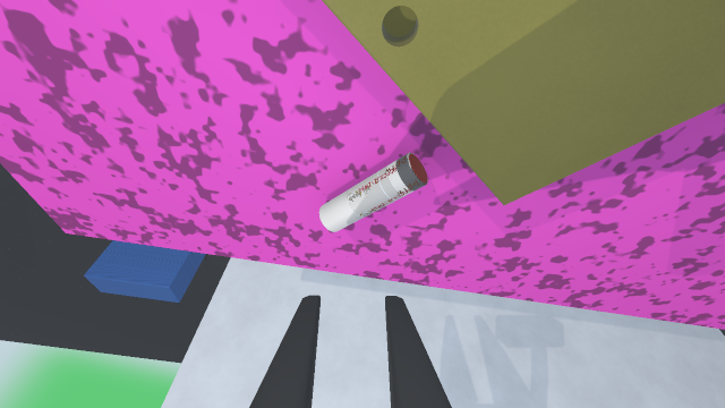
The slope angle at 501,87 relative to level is 0°.
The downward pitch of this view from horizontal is 44°.
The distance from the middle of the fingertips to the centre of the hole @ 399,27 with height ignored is 10 cm.
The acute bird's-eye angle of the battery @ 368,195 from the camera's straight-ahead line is 45°.
